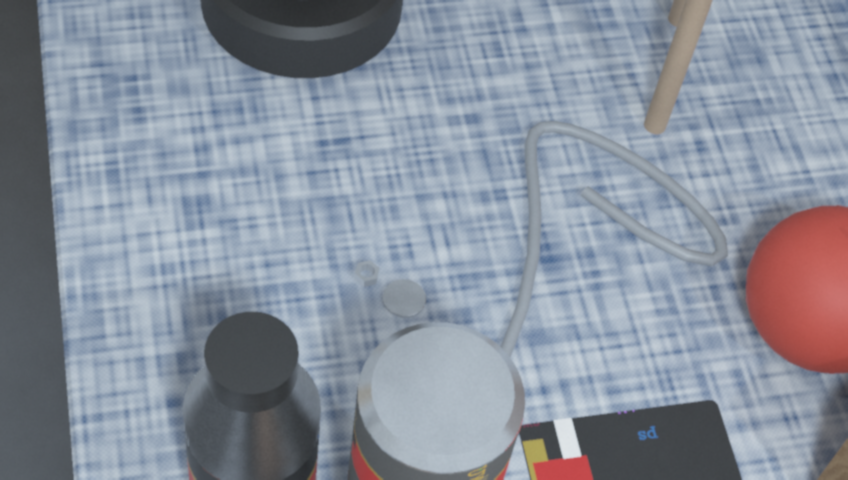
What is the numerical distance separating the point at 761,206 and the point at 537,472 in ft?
0.575

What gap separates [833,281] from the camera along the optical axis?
593mm

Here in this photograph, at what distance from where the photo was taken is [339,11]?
0.682 meters

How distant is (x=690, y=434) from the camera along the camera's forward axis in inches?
24.33

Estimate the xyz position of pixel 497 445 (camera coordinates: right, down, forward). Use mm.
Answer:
(23, 63, 462)

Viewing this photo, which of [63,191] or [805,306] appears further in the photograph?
[63,191]

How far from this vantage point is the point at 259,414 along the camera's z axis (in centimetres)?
48.4

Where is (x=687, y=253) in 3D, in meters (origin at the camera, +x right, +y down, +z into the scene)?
(0.116, 0.006, 0.662)

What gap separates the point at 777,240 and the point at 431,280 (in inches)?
5.77

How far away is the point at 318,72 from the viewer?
696 millimetres

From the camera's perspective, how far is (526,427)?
61.3 centimetres

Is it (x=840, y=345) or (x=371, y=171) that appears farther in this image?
(x=371, y=171)

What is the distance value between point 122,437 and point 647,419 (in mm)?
213

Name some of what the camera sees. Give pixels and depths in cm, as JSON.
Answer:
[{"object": "bottle", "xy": [252, 405], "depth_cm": 47.6}]

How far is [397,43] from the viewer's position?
0.721m

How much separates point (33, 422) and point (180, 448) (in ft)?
3.328

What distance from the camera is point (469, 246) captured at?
66.0 centimetres

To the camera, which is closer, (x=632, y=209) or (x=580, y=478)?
(x=580, y=478)
